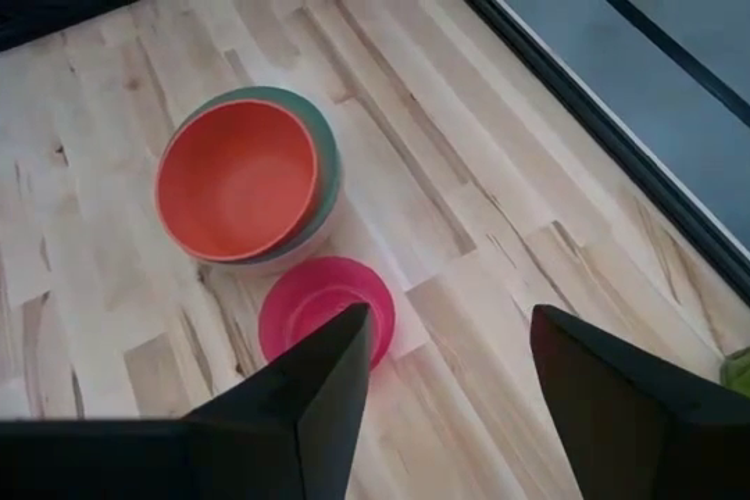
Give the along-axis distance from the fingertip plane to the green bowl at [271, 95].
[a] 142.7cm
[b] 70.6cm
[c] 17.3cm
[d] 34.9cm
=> d
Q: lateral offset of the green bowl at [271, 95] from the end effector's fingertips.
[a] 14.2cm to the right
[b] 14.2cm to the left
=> b
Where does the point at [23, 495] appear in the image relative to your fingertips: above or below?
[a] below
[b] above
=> a
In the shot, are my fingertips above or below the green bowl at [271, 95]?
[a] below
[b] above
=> a
